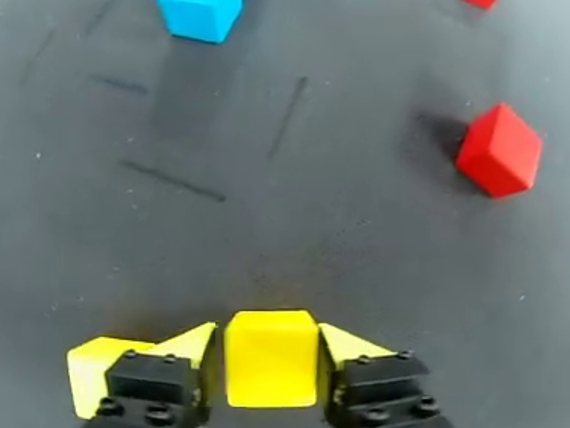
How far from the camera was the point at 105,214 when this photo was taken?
0.127m

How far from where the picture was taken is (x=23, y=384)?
110mm

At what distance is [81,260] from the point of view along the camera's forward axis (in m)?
0.124

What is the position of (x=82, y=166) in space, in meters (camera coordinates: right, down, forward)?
(-0.096, -0.023, 0.129)

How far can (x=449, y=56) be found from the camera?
0.149 metres

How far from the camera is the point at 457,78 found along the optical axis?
0.148 metres

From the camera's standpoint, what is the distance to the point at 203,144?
134 mm

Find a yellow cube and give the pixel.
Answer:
(270, 368)

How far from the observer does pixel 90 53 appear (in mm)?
137

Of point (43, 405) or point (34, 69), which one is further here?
point (34, 69)

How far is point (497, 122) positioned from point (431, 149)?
0.037 metres

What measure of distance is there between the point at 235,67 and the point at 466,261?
14.4cm

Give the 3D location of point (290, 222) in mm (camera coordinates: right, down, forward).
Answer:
(2, 3, 132)

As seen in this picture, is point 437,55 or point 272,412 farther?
point 437,55

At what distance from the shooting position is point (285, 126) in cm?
13.7

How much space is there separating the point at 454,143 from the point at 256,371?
136 millimetres

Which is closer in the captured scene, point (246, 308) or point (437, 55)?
point (246, 308)

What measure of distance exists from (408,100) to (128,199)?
14.1cm
